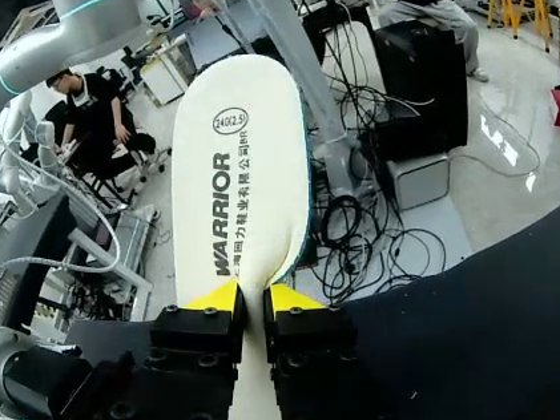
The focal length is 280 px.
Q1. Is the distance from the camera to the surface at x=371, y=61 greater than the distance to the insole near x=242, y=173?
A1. yep

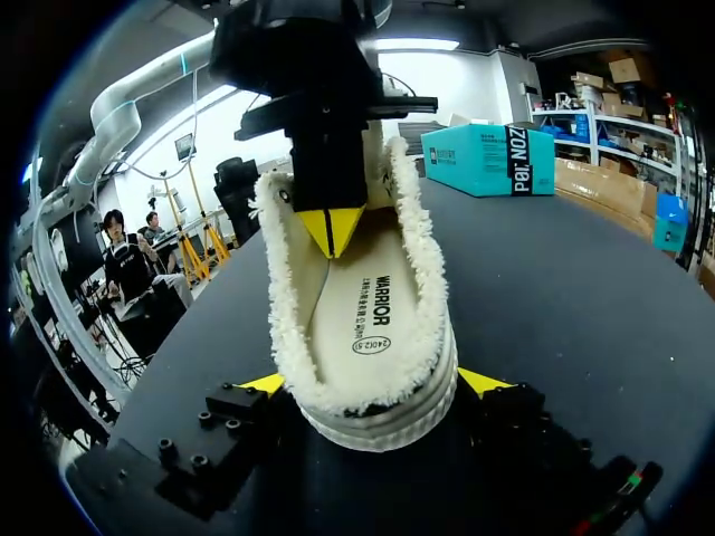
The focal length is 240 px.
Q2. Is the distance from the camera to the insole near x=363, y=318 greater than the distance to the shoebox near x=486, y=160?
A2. nope

